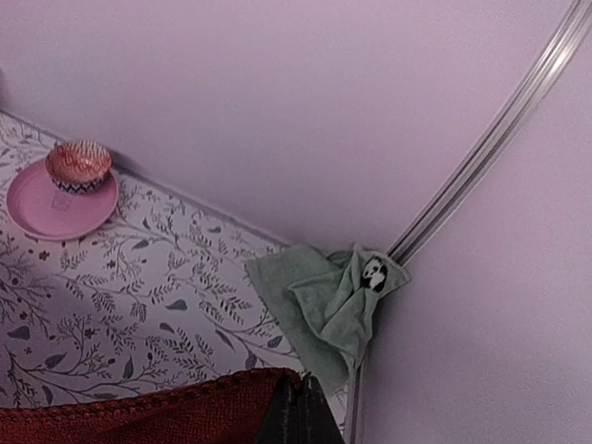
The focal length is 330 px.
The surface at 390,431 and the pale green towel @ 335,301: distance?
Roughly 22.8 cm in a straight line.
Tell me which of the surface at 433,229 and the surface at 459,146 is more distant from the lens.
The farther one is the surface at 433,229.
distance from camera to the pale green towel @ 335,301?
I'd say 52.5 cm.
